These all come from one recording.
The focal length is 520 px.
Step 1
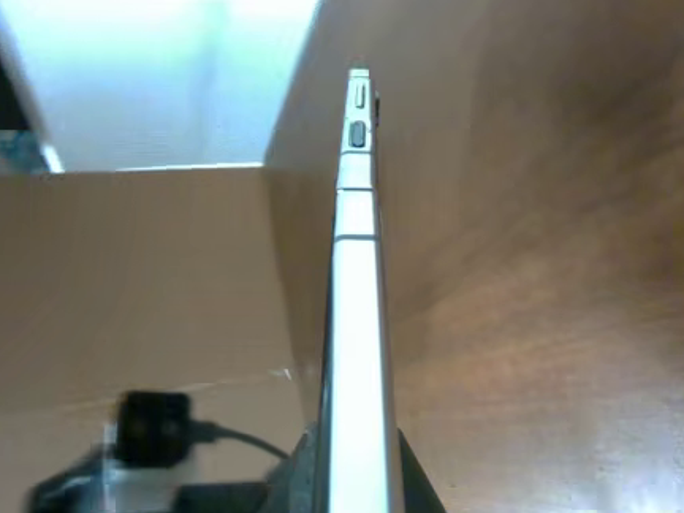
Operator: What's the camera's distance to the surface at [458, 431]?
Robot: Approximately 43 cm
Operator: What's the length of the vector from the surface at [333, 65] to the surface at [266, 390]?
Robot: Approximately 56 cm
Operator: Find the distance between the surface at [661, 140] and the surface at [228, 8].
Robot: Approximately 58 cm
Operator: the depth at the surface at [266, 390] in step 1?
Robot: Approximately 92 cm
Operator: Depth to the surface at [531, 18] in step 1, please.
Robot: Approximately 32 cm
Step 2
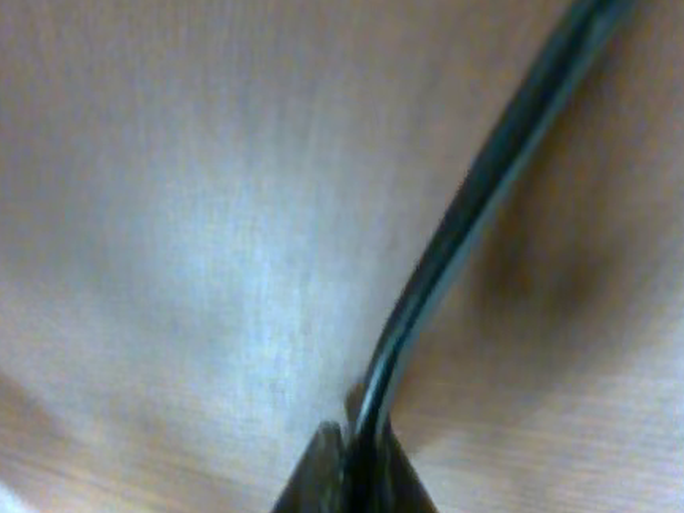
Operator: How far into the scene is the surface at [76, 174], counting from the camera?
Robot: Approximately 9 cm
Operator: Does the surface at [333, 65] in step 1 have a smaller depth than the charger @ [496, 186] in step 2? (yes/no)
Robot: No
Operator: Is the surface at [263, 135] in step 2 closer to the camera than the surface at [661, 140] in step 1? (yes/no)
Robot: Yes
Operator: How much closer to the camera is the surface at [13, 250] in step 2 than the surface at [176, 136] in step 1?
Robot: 81 cm
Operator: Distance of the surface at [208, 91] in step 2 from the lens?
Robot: Approximately 7 cm
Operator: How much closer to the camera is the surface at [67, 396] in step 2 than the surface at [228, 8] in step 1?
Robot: 52 cm
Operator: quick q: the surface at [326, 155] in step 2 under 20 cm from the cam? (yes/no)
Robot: Yes
